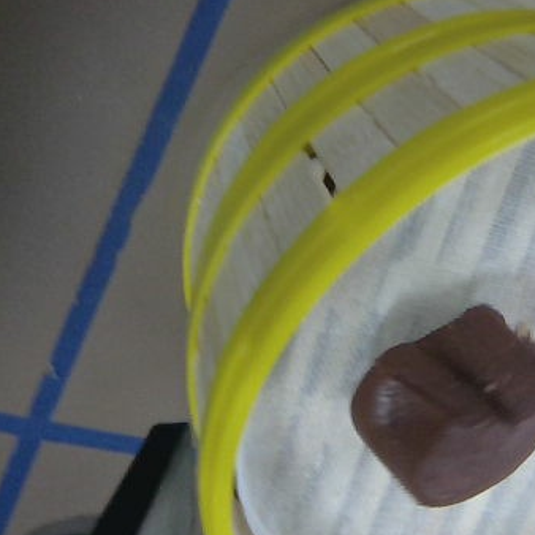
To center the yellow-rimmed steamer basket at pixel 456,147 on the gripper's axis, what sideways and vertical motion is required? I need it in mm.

right: 11, up: 63

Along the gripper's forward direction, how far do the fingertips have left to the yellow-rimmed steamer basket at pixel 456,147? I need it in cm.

1.3

